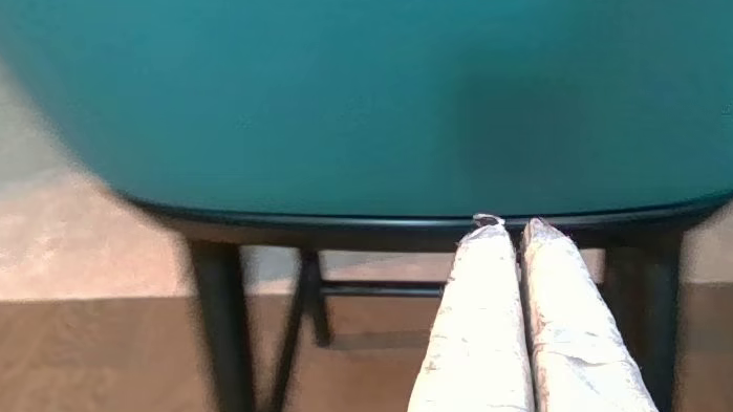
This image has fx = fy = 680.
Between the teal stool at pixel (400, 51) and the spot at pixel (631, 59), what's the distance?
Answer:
7.7 cm
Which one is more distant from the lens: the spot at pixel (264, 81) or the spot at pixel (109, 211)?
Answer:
the spot at pixel (109, 211)
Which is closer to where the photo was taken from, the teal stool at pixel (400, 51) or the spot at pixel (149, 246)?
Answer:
the teal stool at pixel (400, 51)
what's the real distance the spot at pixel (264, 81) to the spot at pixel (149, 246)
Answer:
100.3 cm
